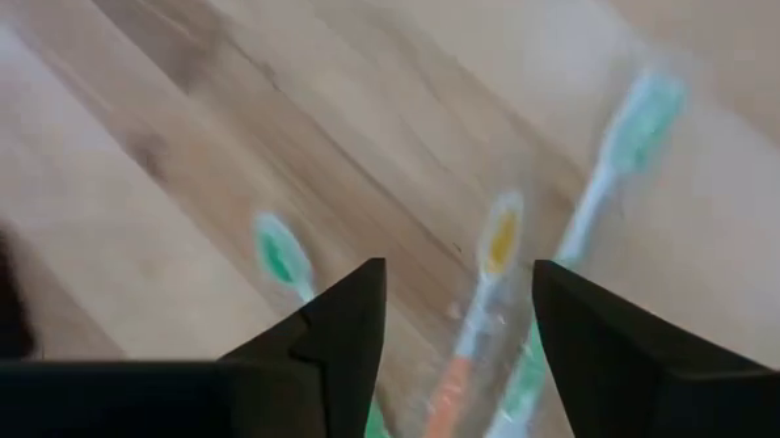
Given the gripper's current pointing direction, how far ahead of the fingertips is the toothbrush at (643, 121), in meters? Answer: 0.039
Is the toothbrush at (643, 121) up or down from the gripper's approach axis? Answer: up
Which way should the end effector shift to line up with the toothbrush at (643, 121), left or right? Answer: right
